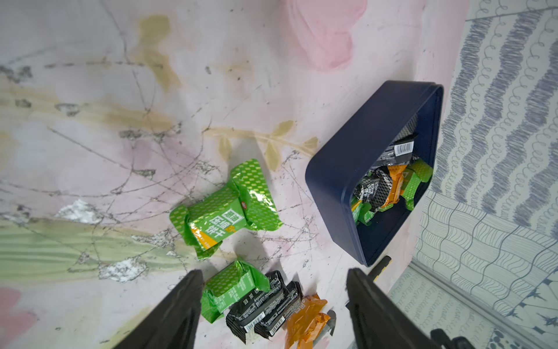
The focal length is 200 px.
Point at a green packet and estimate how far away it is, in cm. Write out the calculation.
Position in the image: (239, 206)
Opposite edges: (177, 229), (269, 192)
Size in pixels = sqrt((269 - 177)^2 + (229 - 192)^2) = 99 px
Real size: about 7.5 cm
Depth = focal length * real size / size in pixels = 200 * 7.5 / 99 = 15.2 cm
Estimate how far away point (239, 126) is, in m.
0.161
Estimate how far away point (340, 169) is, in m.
0.201
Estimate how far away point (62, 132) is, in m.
0.103
